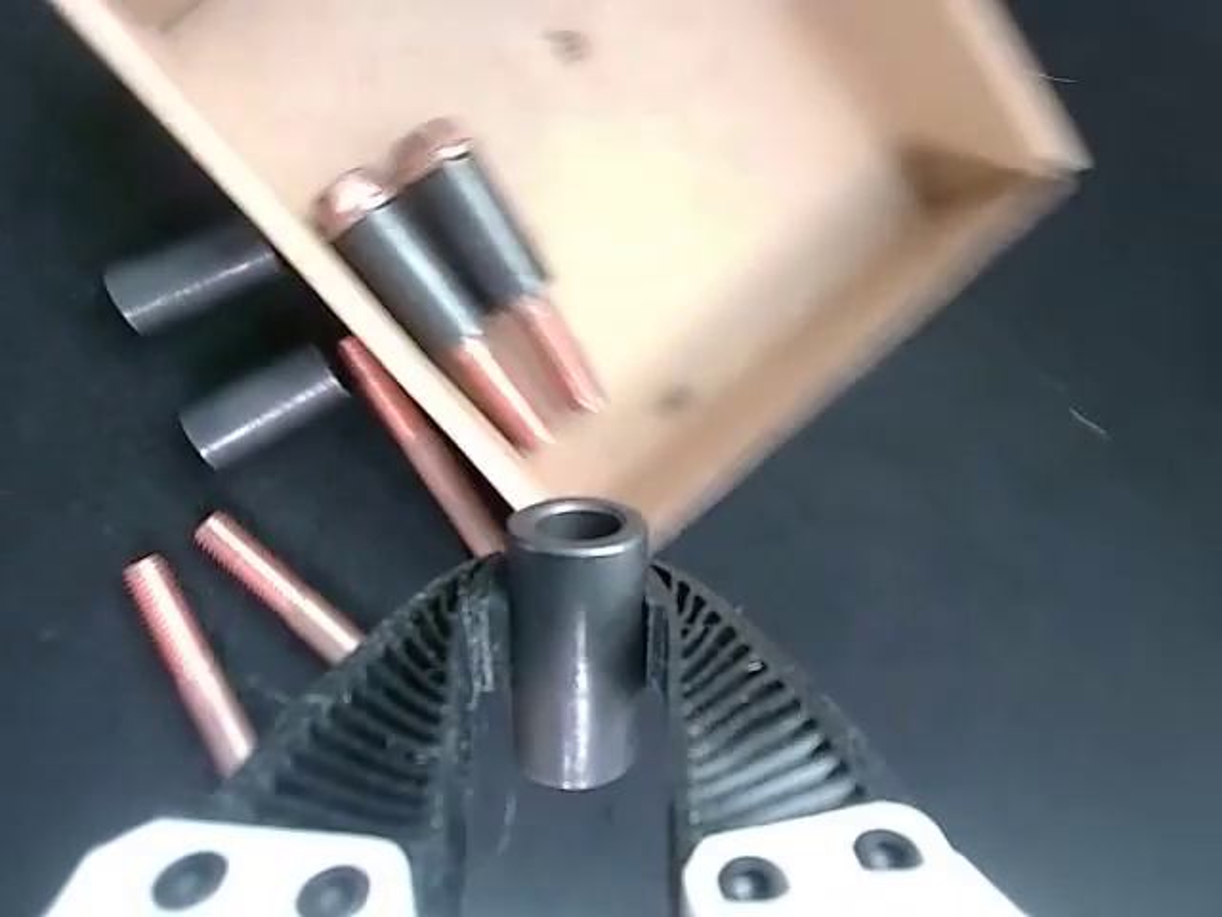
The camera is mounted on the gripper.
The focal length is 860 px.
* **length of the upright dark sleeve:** 4.1 cm
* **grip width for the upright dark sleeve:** 1.9 cm
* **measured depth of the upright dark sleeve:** 12.0 cm
